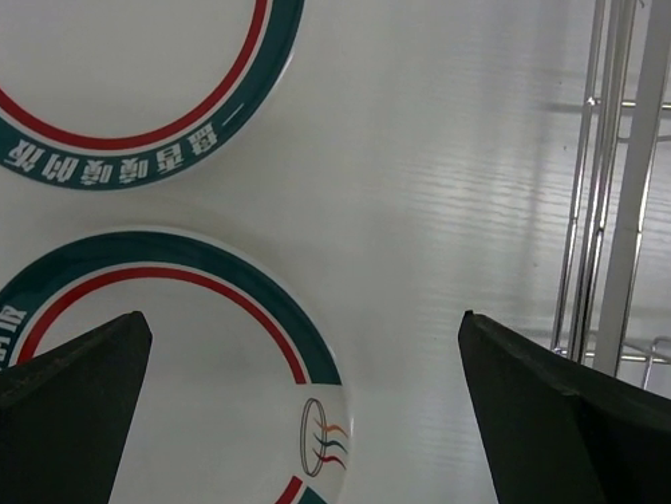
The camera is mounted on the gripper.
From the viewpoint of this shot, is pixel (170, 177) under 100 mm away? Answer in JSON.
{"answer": false}
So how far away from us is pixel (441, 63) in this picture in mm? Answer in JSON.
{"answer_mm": 246}
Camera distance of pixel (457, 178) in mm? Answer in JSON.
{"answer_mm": 252}
